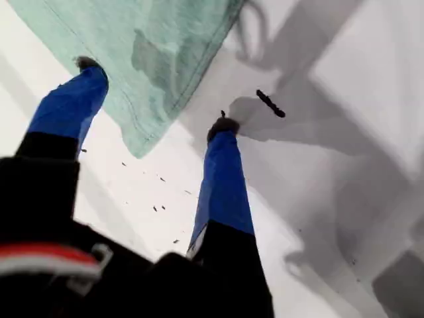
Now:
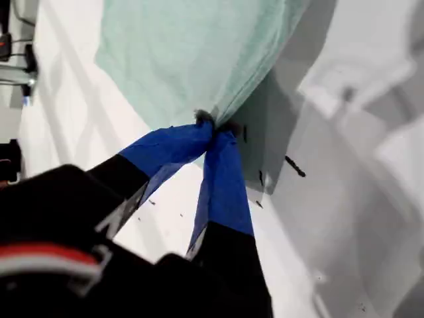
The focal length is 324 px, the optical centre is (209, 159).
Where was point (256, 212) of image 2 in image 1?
hidden
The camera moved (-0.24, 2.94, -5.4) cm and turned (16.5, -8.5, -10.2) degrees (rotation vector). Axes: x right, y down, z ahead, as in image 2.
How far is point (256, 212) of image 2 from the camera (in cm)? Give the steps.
Match in image 1: hidden, so can't triangulate
Depth ≈ 21.3 cm
